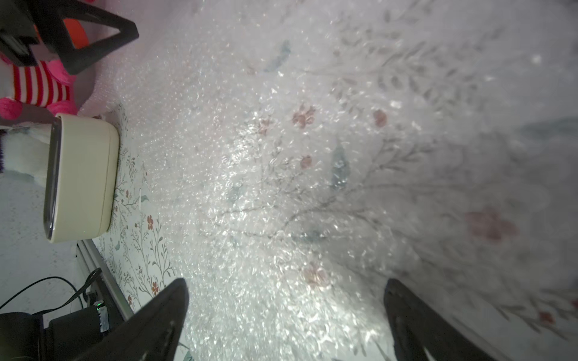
From where this photo was taken, how far away is the spot at pixel column 374, row 62, in cm?
=> Looks like 11.1 cm.
how far away is the spot at pixel column 125, row 150 from the camera in this shot
Answer in cm.
=> Depth: 34.3 cm.
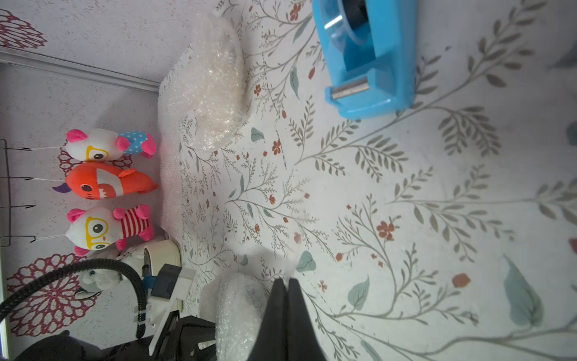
From where this photo was taken, how far away is the spot at pixel column 359, row 171, in cm?
=> Looks like 16.7 cm.
how far away is the spot at pixel column 372, row 288 from the camera in this shot
Answer in cm.
=> Depth: 16.4 cm.
